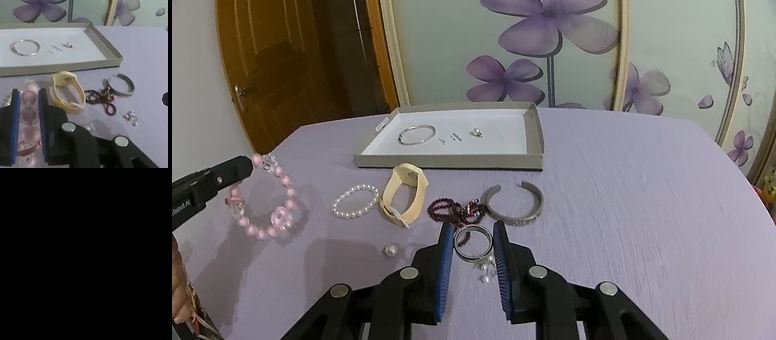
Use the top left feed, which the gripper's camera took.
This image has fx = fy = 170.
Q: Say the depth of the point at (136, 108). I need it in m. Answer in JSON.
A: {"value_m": 0.349}
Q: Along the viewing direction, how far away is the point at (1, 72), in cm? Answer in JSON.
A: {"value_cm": 30.5}
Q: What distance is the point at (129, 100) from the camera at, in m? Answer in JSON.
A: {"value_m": 0.360}
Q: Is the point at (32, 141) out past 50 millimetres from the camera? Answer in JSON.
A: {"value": true}
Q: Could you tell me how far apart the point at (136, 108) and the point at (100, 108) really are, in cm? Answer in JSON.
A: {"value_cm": 8.2}
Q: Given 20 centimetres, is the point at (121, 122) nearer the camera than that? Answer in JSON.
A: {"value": false}
